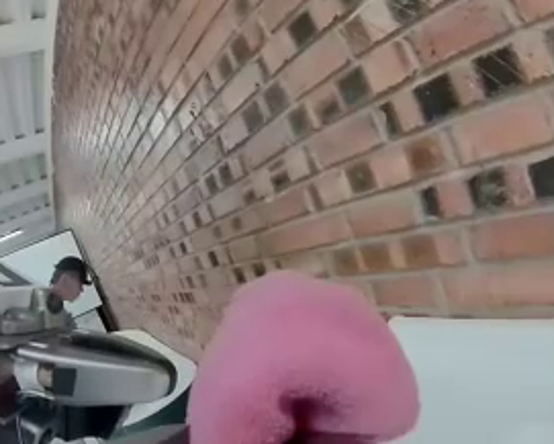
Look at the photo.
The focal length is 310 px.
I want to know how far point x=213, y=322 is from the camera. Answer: 1021 mm
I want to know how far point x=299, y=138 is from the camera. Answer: 525 mm
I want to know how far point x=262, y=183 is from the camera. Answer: 624 mm
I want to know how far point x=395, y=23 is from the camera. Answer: 361 mm
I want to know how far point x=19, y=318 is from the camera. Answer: 157 mm
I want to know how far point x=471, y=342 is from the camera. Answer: 368 mm
